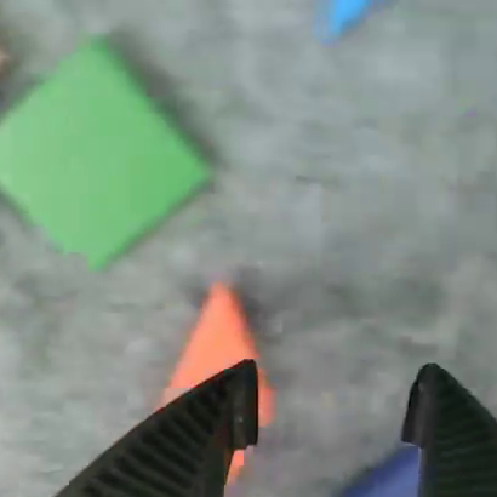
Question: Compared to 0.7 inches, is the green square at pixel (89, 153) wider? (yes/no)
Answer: Yes

